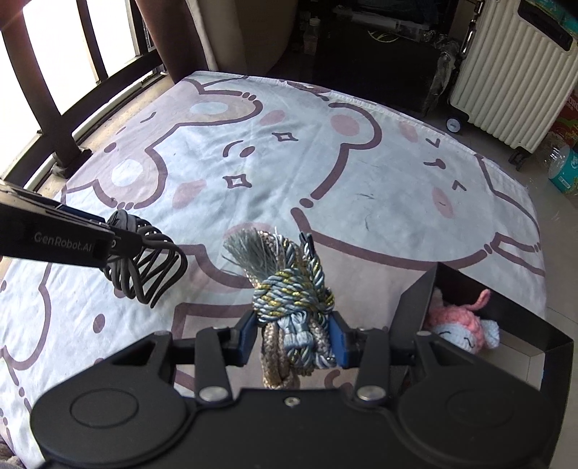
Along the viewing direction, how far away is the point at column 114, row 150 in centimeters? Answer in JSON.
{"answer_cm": 32.8}

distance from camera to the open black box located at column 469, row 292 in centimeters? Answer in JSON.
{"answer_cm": 17.8}

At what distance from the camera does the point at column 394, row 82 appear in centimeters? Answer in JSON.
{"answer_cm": 60.9}

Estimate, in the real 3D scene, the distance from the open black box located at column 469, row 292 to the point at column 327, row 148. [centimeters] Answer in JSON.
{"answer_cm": 24.2}

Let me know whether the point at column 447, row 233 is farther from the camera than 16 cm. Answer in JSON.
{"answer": true}

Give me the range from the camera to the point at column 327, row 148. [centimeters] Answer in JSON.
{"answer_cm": 32.8}

